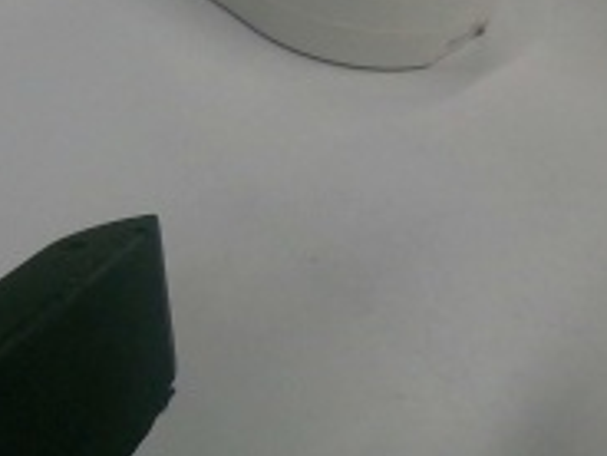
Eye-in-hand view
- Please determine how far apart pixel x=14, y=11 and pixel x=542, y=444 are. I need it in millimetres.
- Close to 189 millimetres.
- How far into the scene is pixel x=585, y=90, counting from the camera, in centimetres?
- The depth is 23.2 centimetres.
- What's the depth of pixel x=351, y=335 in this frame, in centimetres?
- Maybe 16.6 centimetres.
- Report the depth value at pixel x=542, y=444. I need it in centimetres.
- Its depth is about 15.2 centimetres.
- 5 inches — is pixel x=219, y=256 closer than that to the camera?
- nope
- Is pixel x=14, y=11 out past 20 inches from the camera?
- nope
